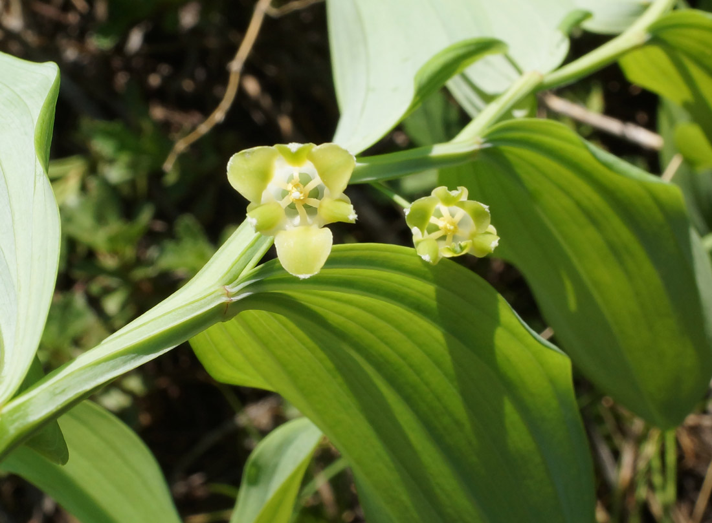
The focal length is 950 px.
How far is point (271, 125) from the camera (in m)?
0.152
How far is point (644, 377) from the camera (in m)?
0.094
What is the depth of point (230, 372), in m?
0.082
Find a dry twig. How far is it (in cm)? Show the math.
Position in the image: (604, 122)
Edge pixels: (542, 98), (661, 145)
Apparent span = √((661 − 542)² + (145 − 98)²) = 128 px
Physical span ≈ 1.9 cm
Depth = focal length × physical span / apparent span = 950 × 1.9 / 128 = 14.1 cm
